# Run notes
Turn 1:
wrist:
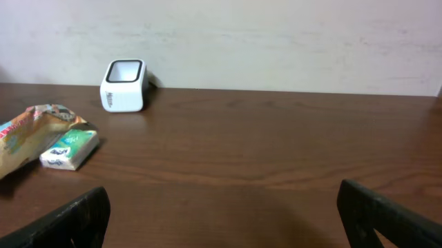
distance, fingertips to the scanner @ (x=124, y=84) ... 44 centimeters.
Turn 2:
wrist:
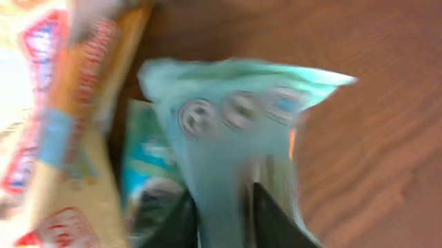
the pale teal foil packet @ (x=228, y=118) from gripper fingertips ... 6 centimeters.
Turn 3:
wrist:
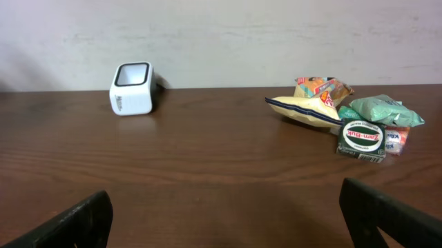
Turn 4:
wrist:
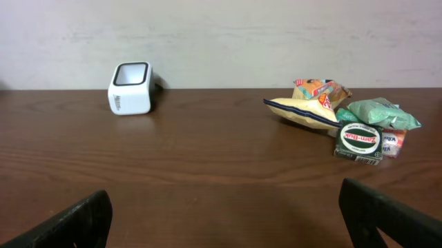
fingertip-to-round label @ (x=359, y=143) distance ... 33 centimeters.
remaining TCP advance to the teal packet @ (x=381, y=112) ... 24 centimeters.
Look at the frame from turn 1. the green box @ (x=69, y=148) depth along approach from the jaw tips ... 22 centimeters.
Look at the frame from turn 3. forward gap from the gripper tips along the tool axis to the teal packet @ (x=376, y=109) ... 24 centimeters.
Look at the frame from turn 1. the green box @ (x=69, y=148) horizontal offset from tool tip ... 23 centimeters left.
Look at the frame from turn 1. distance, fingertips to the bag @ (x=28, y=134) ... 37 centimeters.
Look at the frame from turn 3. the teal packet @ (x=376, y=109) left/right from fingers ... 24 centimeters right.
